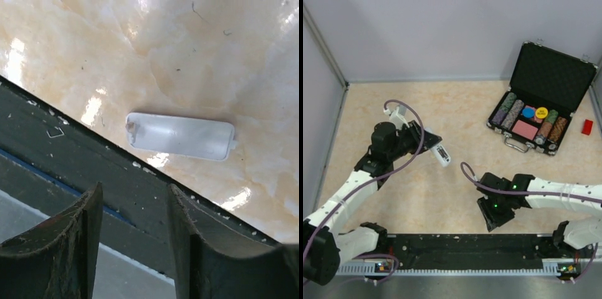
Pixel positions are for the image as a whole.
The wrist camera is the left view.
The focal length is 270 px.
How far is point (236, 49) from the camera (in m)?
0.118
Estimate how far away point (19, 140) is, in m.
0.195
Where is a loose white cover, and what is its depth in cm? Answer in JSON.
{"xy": [181, 136], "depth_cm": 15.7}
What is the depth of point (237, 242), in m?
0.073
